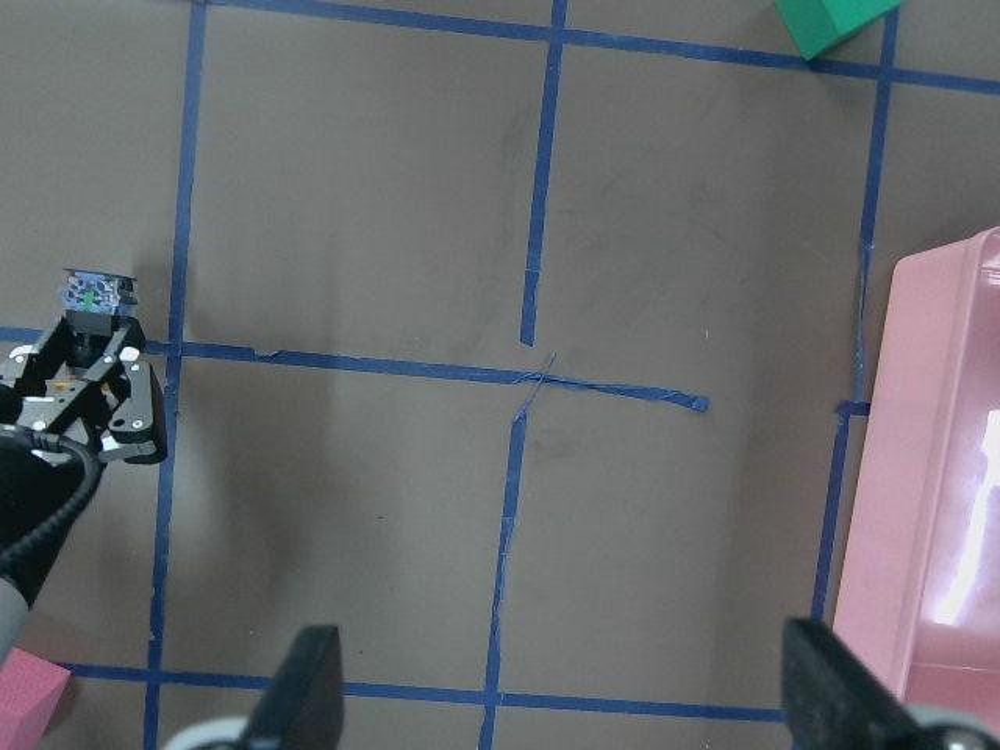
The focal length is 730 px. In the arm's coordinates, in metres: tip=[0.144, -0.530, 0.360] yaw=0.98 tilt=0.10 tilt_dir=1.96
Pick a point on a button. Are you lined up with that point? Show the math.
Button: pixel (97, 291)
Going straight down, the gripper lands at: (496, 450)
Gap right in the picture ≈ -0.240 m
Gap up in the picture ≈ 0.110 m
Picture right, in the arm's axes = (cos(yaw), sin(yaw)) = (cos(0.98), sin(0.98)) = (0.557, 0.830)
Picture up, in the arm's axes = (-sin(yaw), cos(yaw)) = (-0.830, 0.557)
Move = gap right × picture right + gap up × picture up = -0.240 × (0.557, 0.830) + 0.110 × (-0.830, 0.557) = (-0.225, -0.138) m
Goal = tip + move = (0.144, -0.530) + (-0.225, -0.138) = (-0.081, -0.668) m
Length of the move = √((-0.225)² + (-0.138)²) = 0.264 m
Lined up (within 0.02 m)? 0.264 ≥ 0.02, so no
